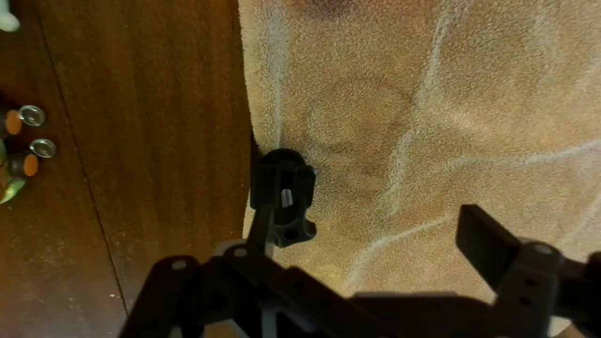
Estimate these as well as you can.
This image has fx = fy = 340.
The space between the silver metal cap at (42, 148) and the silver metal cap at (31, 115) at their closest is 14 mm.
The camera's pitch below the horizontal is 54 degrees.
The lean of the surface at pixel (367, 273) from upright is 89 degrees.
